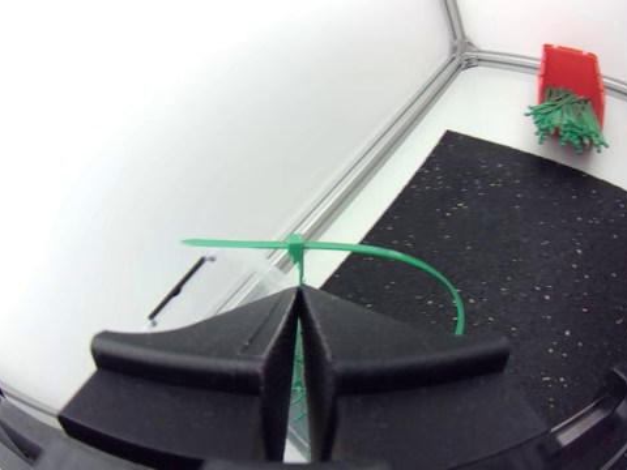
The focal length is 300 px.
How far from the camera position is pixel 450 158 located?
0.500 metres

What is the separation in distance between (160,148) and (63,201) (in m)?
0.153

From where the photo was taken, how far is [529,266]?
1.072 ft

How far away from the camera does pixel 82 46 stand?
0.214 metres

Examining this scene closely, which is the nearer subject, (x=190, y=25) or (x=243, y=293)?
(x=190, y=25)

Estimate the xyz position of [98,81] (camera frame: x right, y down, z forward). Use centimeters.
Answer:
(-25.8, -18.0, 25.0)

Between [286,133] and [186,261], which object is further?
[286,133]

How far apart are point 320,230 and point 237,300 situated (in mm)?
195

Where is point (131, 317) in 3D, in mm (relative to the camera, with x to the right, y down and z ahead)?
(-291, 140, 400)

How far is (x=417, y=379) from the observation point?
0.039 metres

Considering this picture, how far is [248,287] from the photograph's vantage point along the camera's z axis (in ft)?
1.616

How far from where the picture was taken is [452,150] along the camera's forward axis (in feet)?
1.667

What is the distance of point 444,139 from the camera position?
0.533 m

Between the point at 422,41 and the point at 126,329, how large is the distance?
0.889 meters

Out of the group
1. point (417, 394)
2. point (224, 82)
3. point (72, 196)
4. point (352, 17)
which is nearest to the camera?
point (417, 394)

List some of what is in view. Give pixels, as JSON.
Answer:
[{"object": "looped green cable tie", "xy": [383, 251]}]

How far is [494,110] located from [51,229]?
844 millimetres

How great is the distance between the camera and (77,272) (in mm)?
319
